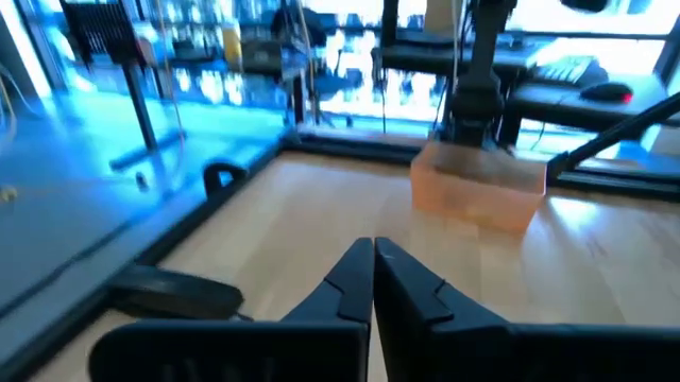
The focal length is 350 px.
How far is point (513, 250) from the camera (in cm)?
45.3
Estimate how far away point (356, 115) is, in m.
2.863
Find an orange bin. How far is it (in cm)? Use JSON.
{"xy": [480, 186], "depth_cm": 48.3}
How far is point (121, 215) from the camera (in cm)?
202.7
